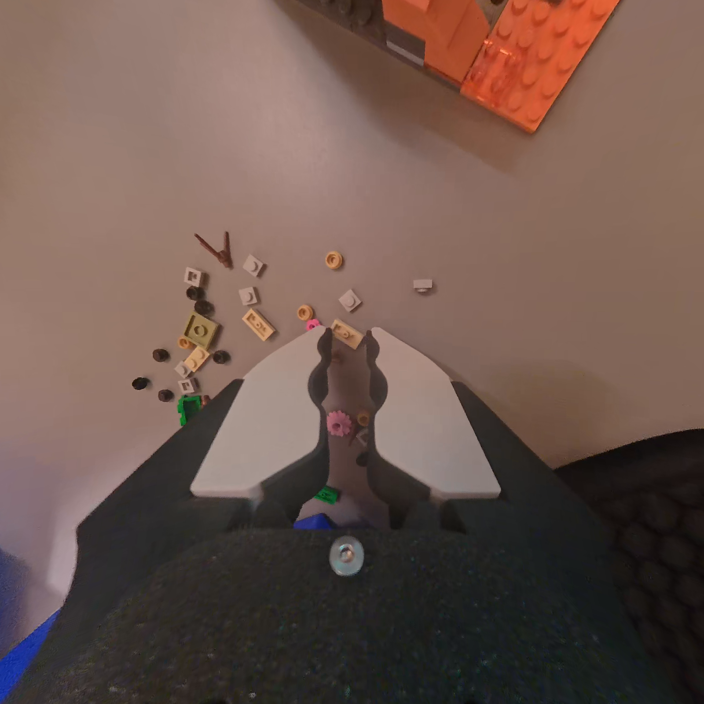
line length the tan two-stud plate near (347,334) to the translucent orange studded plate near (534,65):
12 centimeters
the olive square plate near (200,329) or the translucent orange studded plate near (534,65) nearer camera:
the translucent orange studded plate
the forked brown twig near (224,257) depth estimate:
14 centimeters
